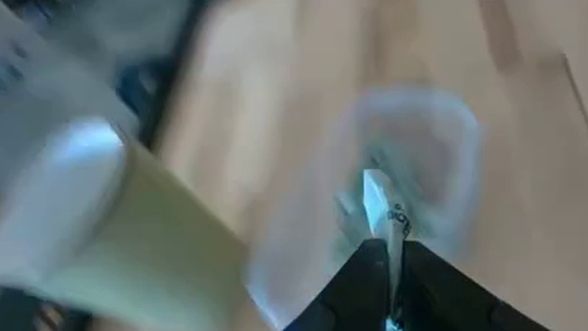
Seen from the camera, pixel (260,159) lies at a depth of 14.9 in.
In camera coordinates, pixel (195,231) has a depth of 11.0 in.
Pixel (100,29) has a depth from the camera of 135.5 in.
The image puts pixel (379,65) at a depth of 14.4 in.
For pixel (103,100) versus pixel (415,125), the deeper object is pixel (103,100).
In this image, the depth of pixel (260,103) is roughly 16.7 in.
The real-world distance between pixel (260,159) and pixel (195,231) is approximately 4.4 in.
